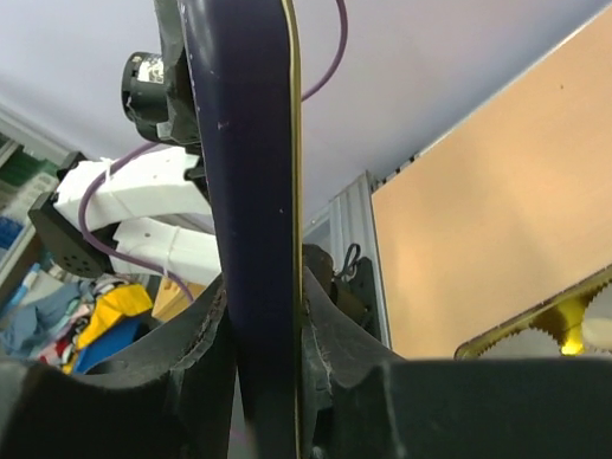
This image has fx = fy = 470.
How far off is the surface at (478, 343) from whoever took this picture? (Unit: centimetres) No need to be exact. 41 cm.
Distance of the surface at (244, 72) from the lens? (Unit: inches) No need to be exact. 3 in.
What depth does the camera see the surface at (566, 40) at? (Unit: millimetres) 589 mm.
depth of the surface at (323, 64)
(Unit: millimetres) 681 mm.
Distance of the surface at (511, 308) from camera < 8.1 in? No.
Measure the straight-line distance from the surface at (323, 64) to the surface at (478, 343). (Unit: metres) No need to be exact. 0.45 m.
